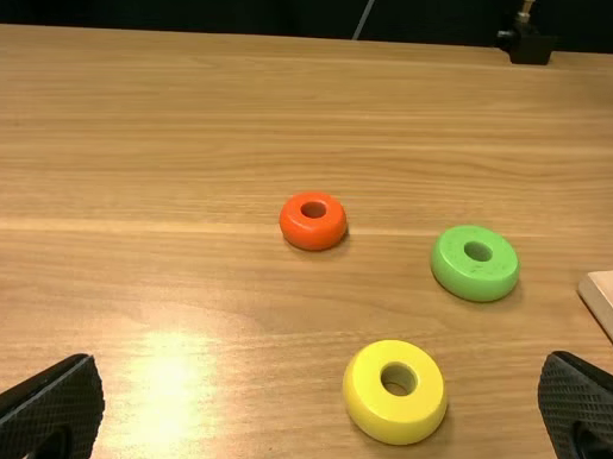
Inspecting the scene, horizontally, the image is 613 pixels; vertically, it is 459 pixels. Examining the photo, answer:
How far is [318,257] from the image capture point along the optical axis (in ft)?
0.973

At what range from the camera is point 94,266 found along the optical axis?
28.2 centimetres

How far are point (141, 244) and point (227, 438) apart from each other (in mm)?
140

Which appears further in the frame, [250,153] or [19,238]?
[250,153]

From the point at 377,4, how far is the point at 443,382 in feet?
1.876

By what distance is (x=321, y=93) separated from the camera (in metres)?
0.465

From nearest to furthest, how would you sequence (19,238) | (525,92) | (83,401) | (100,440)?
(83,401) → (100,440) → (19,238) → (525,92)

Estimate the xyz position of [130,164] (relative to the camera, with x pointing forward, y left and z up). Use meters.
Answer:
(0.360, 0.136, 0.050)

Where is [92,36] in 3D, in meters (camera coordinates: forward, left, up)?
(0.543, 0.251, 0.227)

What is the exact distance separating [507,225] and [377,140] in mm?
133

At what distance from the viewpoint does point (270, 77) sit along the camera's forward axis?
48.5 cm

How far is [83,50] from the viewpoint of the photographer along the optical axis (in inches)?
20.21

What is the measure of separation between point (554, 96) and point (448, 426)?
409mm

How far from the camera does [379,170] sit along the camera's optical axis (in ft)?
1.217

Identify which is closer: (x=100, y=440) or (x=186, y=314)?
(x=100, y=440)

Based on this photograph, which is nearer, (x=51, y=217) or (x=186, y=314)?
(x=186, y=314)

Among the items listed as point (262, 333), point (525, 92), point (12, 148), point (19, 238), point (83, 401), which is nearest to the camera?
point (83, 401)

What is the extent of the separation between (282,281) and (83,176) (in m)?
0.179

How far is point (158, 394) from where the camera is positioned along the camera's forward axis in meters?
0.225

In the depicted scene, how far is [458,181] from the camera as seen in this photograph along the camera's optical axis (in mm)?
365

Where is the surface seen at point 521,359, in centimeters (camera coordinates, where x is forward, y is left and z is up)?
(24.8, -11.6, -7.0)

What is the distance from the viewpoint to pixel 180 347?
244 mm

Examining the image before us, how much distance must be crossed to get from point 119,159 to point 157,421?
0.724 feet
